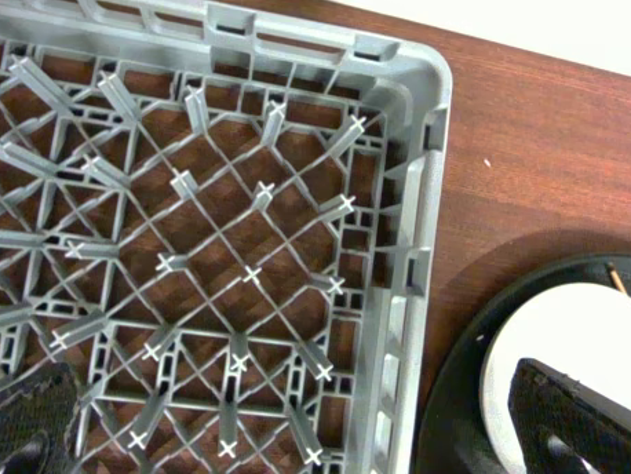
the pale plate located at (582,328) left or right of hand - right
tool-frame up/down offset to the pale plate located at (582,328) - down by 182 millimeters
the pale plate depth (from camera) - 393 millimeters
